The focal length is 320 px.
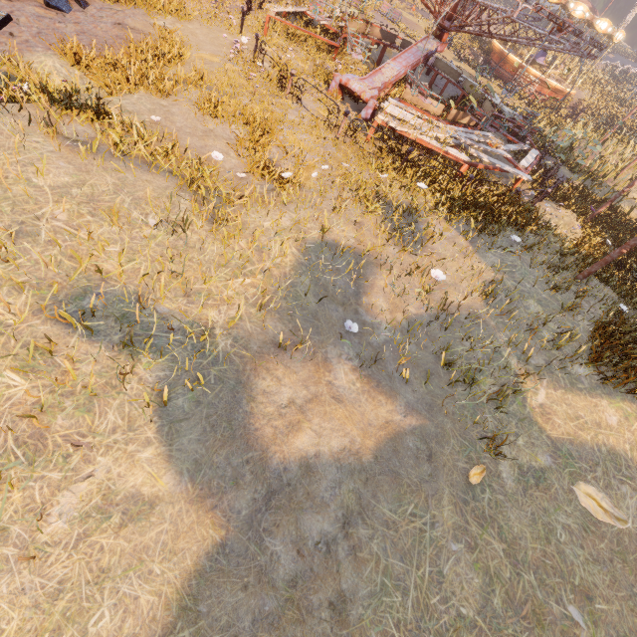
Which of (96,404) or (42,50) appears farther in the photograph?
(42,50)

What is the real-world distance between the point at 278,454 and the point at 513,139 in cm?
1555

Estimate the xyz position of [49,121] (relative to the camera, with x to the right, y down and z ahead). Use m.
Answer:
(-4.19, -3.06, 4.95)

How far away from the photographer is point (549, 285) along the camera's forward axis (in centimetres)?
742

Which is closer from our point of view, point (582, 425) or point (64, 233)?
point (64, 233)

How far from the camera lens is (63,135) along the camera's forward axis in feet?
16.0

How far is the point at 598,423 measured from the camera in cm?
537

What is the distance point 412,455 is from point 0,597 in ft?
13.0

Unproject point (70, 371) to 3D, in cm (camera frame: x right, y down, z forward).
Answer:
(-233, 50, 299)

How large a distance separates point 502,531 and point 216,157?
7.46m

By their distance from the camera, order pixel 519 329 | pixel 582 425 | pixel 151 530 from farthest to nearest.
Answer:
pixel 519 329 → pixel 582 425 → pixel 151 530

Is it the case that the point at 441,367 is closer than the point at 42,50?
Yes

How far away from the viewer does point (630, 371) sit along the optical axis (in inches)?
237

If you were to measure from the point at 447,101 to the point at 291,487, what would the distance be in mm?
20260

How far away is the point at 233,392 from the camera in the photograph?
12.5 feet

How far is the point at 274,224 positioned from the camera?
5.74 m

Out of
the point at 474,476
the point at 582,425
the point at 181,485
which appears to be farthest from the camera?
the point at 582,425

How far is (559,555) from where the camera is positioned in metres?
3.87

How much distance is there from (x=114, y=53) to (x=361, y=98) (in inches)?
264

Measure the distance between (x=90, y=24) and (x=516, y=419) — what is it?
1347cm

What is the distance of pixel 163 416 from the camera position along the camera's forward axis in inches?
131

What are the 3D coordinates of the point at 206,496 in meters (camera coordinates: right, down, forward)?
(-1.08, 1.71, 3.06)

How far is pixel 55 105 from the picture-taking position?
5090 mm
